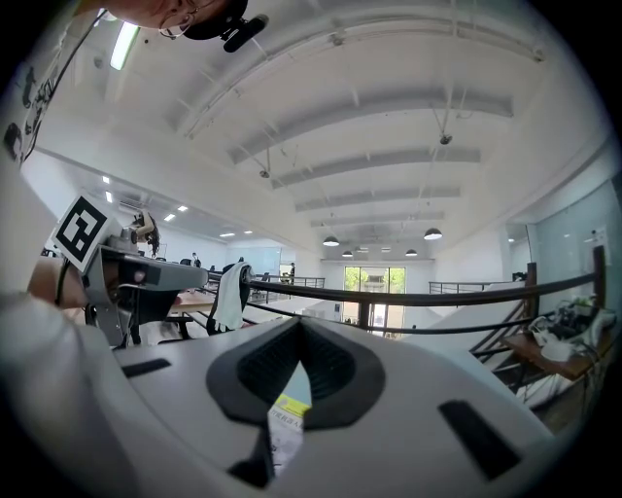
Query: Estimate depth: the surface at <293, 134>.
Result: 235.5 cm.
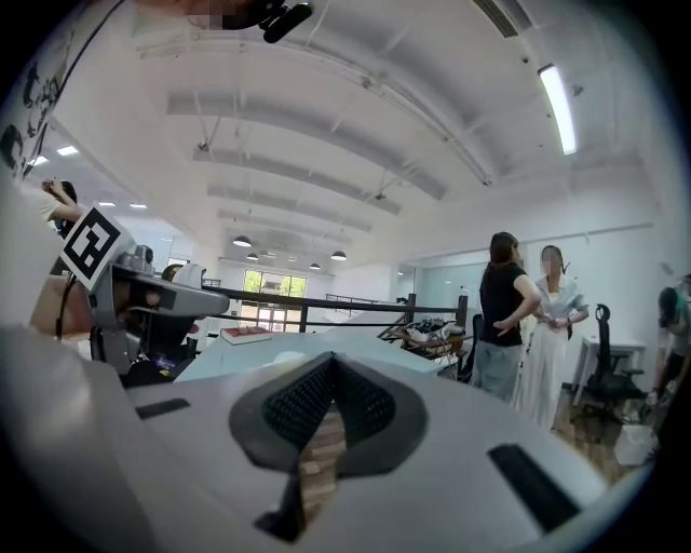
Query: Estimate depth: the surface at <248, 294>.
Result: 132.3 cm.
